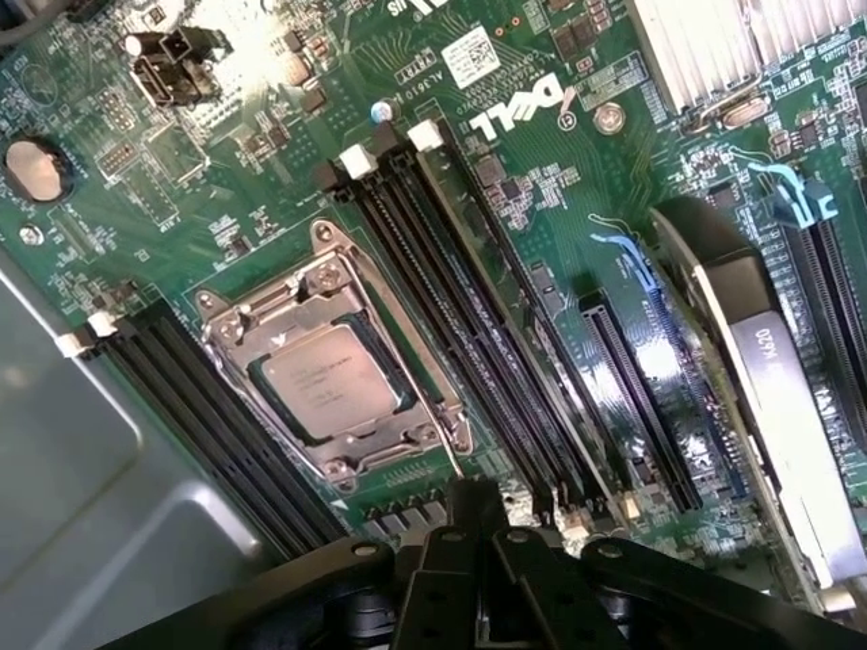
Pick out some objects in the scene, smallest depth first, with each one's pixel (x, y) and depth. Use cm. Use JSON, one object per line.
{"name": "silver metal heatsink", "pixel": [698, 52], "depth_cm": 12.7}
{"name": "green motherboard", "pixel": [197, 141], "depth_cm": 17.1}

